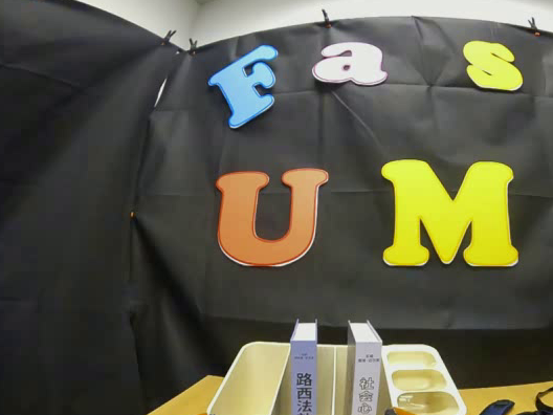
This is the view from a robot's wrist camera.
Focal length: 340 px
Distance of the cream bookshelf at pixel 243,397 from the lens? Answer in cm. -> Depth: 44.6 cm.
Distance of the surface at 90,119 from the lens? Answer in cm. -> Depth: 82.2 cm.
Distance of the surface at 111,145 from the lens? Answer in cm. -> Depth: 87.0 cm.
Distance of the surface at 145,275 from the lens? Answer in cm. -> Depth: 85.1 cm.
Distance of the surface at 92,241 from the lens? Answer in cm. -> Depth: 77.8 cm.
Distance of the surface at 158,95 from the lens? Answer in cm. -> Depth: 103.2 cm.
